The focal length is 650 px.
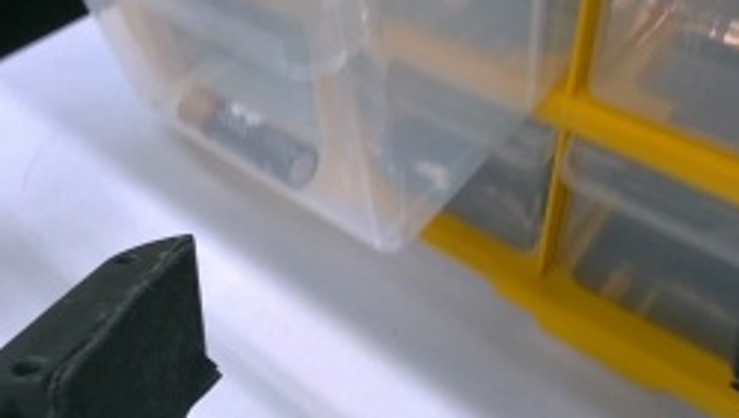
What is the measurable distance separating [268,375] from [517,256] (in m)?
0.122

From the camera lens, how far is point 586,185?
0.699ft

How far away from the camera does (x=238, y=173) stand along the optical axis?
0.375 m

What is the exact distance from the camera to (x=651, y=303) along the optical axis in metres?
0.245

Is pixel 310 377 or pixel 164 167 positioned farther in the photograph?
pixel 164 167

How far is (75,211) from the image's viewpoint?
367 millimetres

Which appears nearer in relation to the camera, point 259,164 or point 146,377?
point 146,377

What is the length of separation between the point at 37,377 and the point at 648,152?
177 millimetres

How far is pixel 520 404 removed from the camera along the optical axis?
0.260m

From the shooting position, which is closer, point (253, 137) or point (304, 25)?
point (304, 25)

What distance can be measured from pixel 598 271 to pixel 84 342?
0.220 m

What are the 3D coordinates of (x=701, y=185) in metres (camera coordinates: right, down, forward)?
(0.099, -0.007, 0.185)

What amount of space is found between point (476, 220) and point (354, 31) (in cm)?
19.0

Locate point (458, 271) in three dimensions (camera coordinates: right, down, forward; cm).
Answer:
(4.4, 3.0, 31.0)

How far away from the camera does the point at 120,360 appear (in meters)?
0.074

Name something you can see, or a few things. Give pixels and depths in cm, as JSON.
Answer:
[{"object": "battery", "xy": [244, 137], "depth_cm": 18.4}]

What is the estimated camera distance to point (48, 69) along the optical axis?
46.7cm

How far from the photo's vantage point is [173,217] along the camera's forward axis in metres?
0.358
